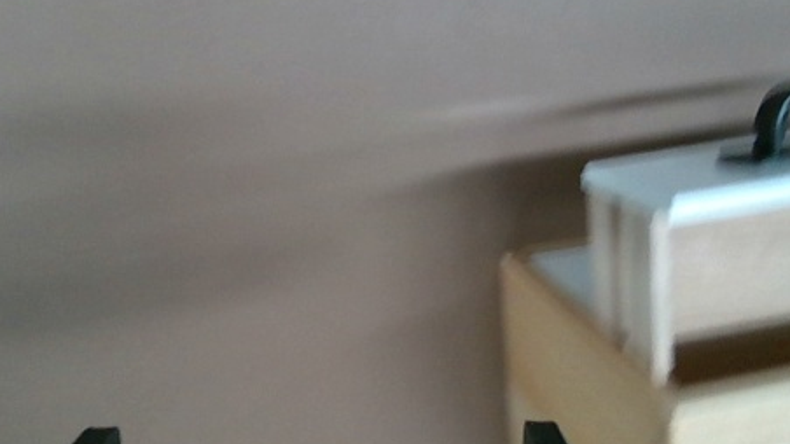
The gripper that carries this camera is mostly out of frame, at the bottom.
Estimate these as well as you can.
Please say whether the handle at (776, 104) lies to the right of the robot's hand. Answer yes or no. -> yes
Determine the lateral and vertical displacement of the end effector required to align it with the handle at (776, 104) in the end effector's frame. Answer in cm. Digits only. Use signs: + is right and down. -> [20.3, -8.5]
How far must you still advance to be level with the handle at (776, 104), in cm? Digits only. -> 16.2
